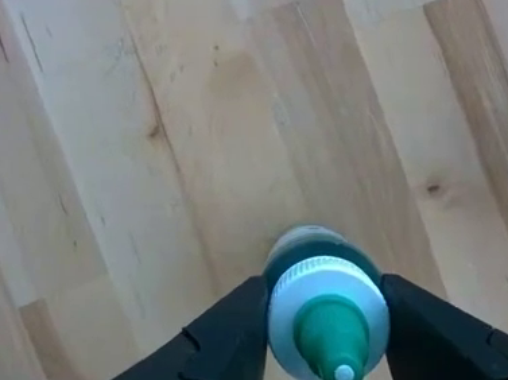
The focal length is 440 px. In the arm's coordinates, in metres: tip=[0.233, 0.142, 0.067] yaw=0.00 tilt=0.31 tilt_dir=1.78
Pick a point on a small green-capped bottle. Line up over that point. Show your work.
Small green-capped bottle: at (325, 321)
Going straight down, the gripper lands at: (332, 300)
Error right in the image ~ -0.002 m
Error up in the image ~ 0.001 m
Image right, in the arm's axes = (cos(yaw), sin(yaw)) = (cos(0.00), sin(0.00)) = (1.000, 0.000)
Image up, in the arm's axes = (-sin(yaw), cos(yaw)) = (0.000, 1.000)
Move = error right * image right + error up * image up = -0.002 * (1.000, 0.000) + 0.001 * (0.000, 1.000) = (-0.002, 0.001) m
Target = tip + move = (0.233, 0.142) + (-0.002, 0.001) = (0.231, 0.143) m
Distance to move = sqrt((-0.002)**2 + 0.001**2) = 0.002 m
Lined up before moving (within 0.02 m)? 0.002 < 0.02, so yes
